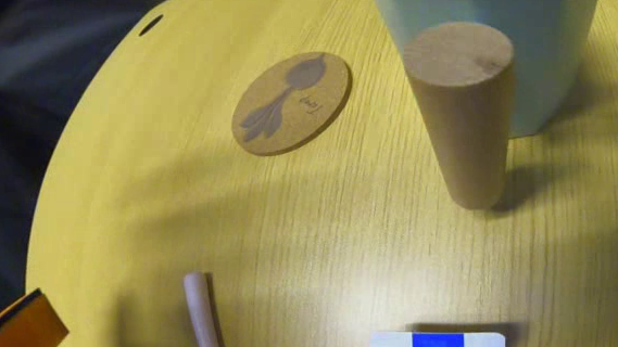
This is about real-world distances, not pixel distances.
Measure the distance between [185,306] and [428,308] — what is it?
0.146m

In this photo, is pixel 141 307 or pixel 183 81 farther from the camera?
pixel 183 81

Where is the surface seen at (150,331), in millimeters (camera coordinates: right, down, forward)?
(-122, 108, 206)

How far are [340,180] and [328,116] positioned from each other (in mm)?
40

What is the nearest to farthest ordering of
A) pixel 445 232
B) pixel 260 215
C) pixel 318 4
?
1. pixel 445 232
2. pixel 260 215
3. pixel 318 4

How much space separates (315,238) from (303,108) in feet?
0.257

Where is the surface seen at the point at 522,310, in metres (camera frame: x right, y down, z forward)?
(0.078, 0.057, 0.102)

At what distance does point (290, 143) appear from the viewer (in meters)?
0.183

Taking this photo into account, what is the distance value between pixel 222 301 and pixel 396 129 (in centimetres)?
13.3

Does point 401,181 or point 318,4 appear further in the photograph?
point 318,4

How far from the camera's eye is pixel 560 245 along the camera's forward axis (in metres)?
0.104

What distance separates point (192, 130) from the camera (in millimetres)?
248

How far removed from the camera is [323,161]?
6.79 inches

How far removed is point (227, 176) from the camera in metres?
0.206

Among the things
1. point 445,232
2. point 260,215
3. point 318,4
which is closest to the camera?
point 445,232

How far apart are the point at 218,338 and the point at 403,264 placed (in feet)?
0.372

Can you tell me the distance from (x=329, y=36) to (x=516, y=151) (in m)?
0.146

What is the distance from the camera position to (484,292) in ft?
0.369

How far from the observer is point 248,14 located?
11.57 inches

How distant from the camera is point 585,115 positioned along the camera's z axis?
118 millimetres

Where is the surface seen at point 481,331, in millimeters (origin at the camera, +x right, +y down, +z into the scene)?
(62, 67, 106)

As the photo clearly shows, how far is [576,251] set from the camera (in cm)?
10.0
